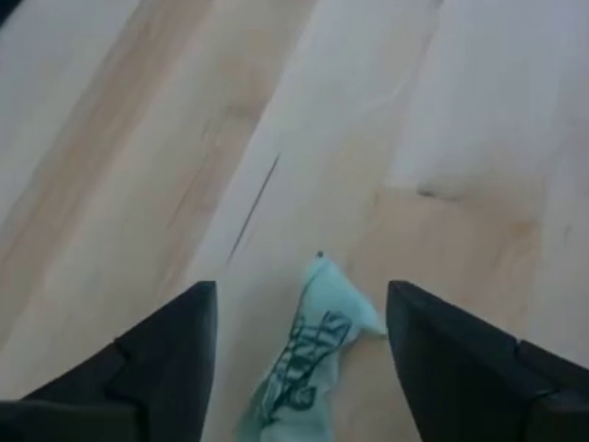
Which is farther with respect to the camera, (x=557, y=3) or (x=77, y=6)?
(x=77, y=6)

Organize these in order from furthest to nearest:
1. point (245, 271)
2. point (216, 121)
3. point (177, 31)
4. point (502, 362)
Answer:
point (177, 31), point (216, 121), point (245, 271), point (502, 362)

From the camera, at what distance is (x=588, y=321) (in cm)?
11.9

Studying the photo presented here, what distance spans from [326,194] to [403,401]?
0.200 feet

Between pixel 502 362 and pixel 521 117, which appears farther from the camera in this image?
pixel 521 117

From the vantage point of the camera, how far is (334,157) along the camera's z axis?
0.497 feet

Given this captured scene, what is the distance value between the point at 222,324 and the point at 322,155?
60mm

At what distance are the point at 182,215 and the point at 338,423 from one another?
7.6 centimetres

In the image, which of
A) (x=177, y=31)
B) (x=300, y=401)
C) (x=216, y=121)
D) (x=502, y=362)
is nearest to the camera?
(x=502, y=362)

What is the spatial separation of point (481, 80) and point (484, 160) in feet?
0.102

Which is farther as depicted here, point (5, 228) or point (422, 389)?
point (5, 228)

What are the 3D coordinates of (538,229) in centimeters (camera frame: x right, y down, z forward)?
(6.4, 0.2, 13.1)

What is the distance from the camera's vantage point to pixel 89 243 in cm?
14.9

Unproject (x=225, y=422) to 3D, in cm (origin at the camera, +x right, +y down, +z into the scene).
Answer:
(-1.7, 5.0, 11.8)

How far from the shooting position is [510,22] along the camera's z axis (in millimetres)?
168

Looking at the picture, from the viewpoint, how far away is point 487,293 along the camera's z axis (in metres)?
0.125

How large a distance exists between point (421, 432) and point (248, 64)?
0.135m

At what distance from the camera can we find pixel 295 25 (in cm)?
18.2

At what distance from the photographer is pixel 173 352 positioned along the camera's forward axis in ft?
0.229

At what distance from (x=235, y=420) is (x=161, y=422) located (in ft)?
0.194

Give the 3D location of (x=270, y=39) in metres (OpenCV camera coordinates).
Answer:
(-0.009, -0.068, 0.181)

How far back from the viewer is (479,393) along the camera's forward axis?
0.074 meters

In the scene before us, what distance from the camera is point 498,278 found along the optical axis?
12.6 centimetres
